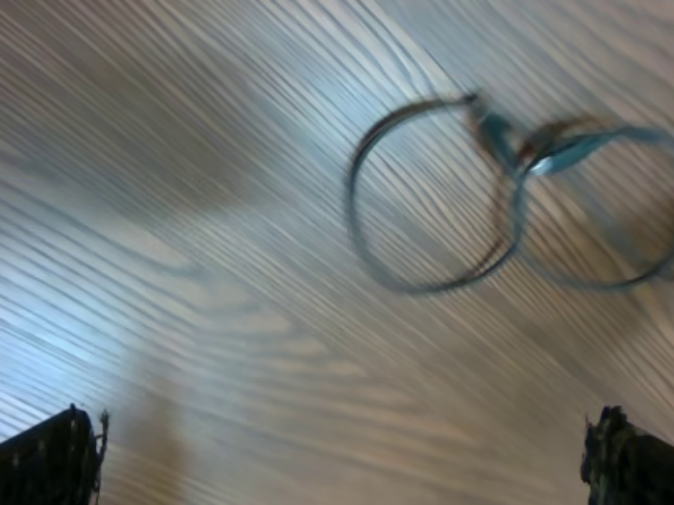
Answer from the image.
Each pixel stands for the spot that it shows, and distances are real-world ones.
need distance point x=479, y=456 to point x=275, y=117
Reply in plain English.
About 28.4cm.

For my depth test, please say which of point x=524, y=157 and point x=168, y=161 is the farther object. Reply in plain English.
Point x=524, y=157, by depth.

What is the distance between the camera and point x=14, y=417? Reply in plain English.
Point x=14, y=417 sits about 28.4cm away.

